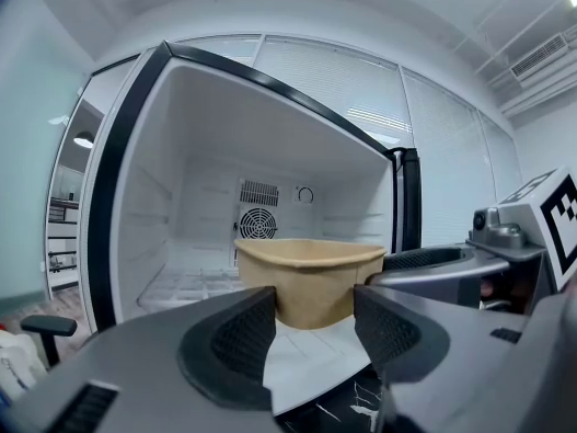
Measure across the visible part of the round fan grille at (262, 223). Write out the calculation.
Real size ~ 7.7 cm
Endpoints: (240, 223), (275, 223)
Size in the image = 275 - 240 = 35 px
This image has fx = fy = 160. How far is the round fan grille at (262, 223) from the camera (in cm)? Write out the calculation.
Depth = focal length * real size / size in the image = 160 * 7.7 / 35 = 35.2 cm
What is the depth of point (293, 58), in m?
0.904
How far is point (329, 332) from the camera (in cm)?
35.1
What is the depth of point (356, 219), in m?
0.360
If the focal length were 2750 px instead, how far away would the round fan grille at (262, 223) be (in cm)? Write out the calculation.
Depth = focal length * real size / size in the image = 2750 * 7.7 / 35 = 605.0 cm
